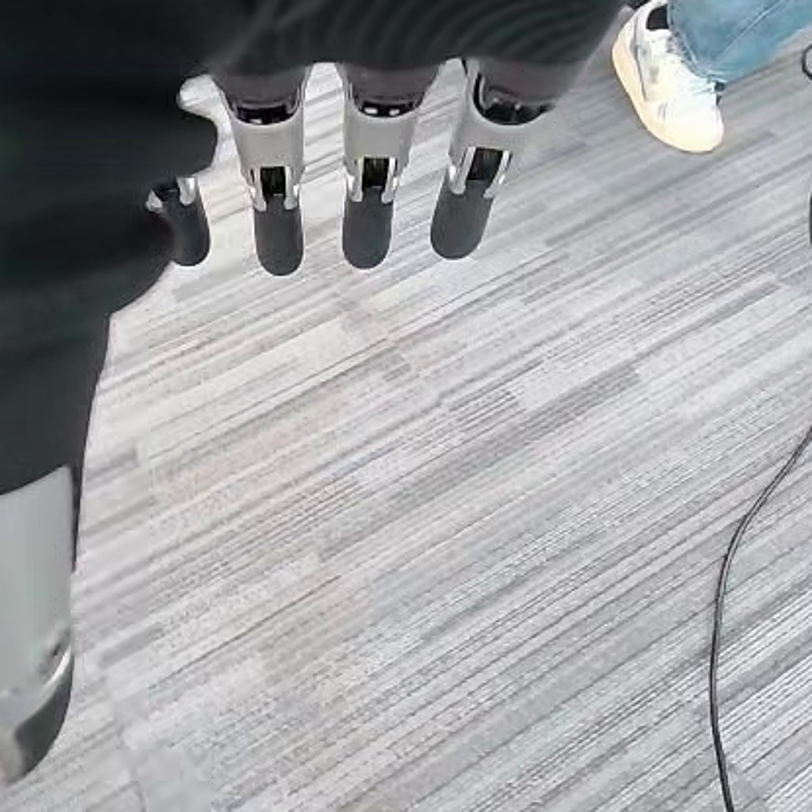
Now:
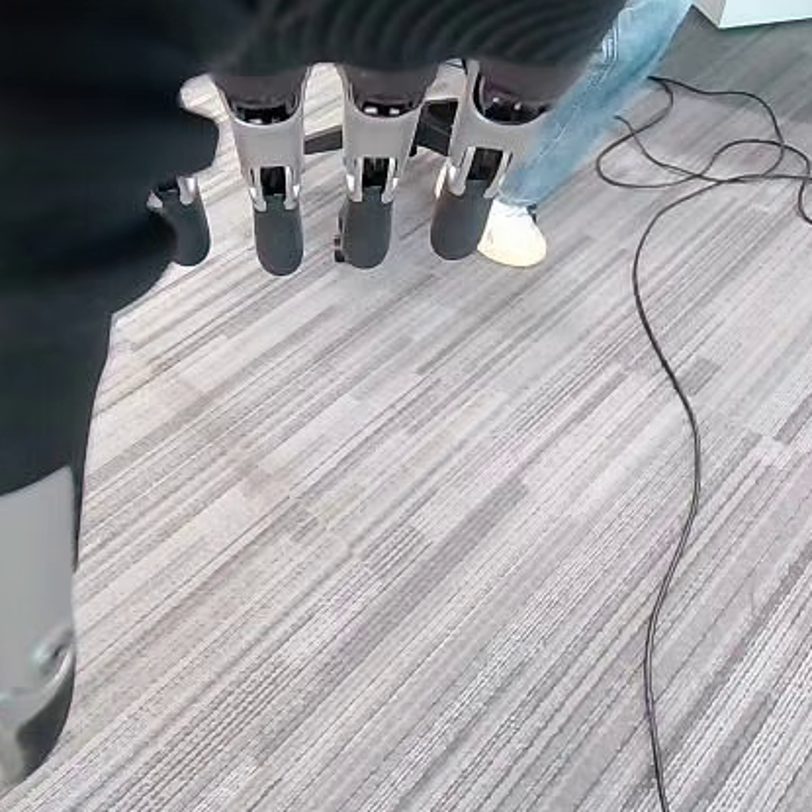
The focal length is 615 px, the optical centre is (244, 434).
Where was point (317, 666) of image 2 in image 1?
[390, 493]
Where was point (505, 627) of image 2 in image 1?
[584, 498]
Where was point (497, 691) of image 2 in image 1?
[563, 552]
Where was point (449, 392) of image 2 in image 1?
[579, 268]
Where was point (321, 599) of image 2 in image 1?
[403, 437]
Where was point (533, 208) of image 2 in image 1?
[721, 88]
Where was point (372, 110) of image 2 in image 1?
on the gripper
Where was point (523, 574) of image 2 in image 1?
[616, 455]
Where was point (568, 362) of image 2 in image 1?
[717, 262]
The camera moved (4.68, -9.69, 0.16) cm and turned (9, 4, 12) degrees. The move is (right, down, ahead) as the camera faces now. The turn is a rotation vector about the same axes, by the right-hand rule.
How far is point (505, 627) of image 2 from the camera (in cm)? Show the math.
Same point in image 1: (584, 498)
Lens distortion: small
Corrected for the turn = (584, 498) rotated by (-9, -4, -12) degrees = (552, 526)
Parallax in y = 526 - 627 = -101 px
Pixels from centre = 526 - 434 = 92 px
Depth = (focal length * move down - pixels from centre * move ahead) / parallax = (615 * (-9.69) - 92 * 0.16) / (-101) = (-5959.35 - 14.72) / (-101) = -5974.07 / (-101) = 59.1 cm
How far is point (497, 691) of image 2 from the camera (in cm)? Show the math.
Same point in image 1: (563, 552)
Lens distortion: small
Corrected for the turn = (563, 552) rotated by (-9, -4, -12) degrees = (548, 583)
Parallax in y = 583 - 691 = -108 px
Pixels from centre = 583 - 434 = 149 px
Depth = (focal length * move down - pixels from centre * move ahead) / parallax = (615 * (-9.69) - 149 * 0.16) / (-108) = (-5959.35 - 23.84) / (-108) = -5983.19 / (-108) = 55.4 cm
